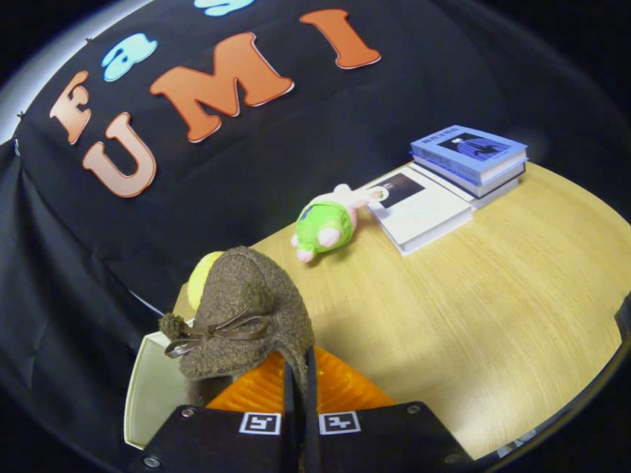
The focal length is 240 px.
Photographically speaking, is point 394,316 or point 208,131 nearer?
point 394,316

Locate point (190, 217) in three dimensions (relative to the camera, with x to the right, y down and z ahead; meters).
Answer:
(-0.417, -0.077, 0.739)

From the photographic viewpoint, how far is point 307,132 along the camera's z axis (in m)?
0.651

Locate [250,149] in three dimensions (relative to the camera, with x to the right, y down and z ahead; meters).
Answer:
(-0.186, -0.293, 0.655)

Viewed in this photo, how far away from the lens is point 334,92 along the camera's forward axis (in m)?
0.589

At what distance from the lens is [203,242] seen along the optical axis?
796 mm

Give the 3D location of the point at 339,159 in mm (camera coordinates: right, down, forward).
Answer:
(76, -269, 709)

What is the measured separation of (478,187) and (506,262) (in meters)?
0.172

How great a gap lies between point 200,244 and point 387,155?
72.1 cm

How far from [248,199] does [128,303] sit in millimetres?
718

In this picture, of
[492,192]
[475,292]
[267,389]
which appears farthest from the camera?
[492,192]

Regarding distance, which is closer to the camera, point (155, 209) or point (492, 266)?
point (492, 266)

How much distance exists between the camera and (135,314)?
0.761m

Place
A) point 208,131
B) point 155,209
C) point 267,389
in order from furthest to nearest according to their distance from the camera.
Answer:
point 155,209 → point 208,131 → point 267,389

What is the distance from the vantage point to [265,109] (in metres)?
0.594

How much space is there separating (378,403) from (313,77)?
76.9 centimetres

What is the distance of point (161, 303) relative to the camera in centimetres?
91.2

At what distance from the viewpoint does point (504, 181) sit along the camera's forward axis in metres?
0.371

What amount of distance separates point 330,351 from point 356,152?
62.6cm

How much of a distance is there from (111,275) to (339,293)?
939mm

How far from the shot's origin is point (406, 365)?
10.40 inches

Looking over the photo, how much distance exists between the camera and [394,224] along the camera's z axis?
0.456 metres

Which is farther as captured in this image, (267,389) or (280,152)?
(280,152)
